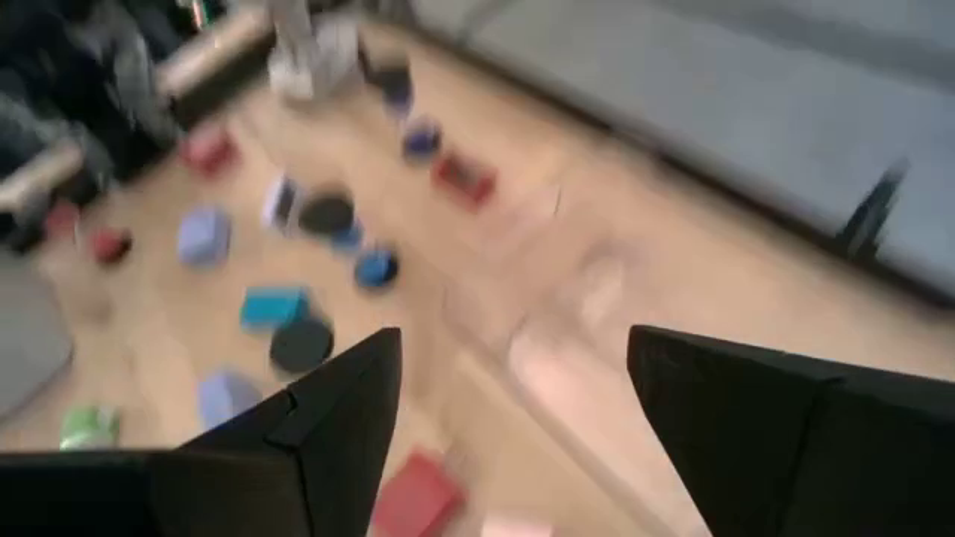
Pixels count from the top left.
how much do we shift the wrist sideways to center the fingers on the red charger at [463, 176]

left 24 millimeters

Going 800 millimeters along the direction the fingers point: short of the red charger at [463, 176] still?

no

